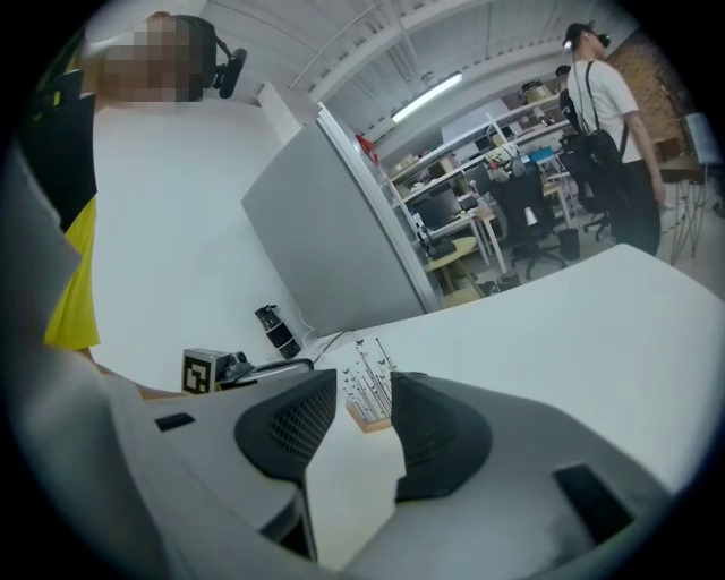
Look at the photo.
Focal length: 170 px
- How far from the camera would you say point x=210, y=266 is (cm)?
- 57.9 centimetres
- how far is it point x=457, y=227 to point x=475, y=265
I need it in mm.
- 617 millimetres
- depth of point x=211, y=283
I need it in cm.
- 57.0 centimetres
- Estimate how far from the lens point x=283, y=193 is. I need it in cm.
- 56.5 centimetres
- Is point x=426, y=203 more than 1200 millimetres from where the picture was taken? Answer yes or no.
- yes
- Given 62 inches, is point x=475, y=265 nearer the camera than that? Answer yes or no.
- no
